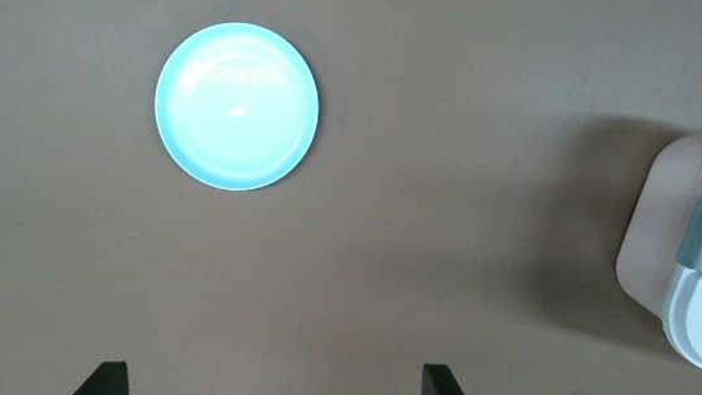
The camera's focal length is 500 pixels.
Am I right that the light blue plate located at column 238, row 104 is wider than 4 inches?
yep
